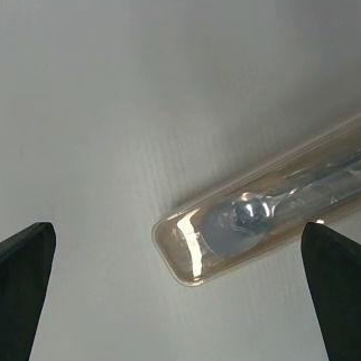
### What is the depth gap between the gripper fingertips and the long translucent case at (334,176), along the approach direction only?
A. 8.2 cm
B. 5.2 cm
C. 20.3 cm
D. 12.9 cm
A

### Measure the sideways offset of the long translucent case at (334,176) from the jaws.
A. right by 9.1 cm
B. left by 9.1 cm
A

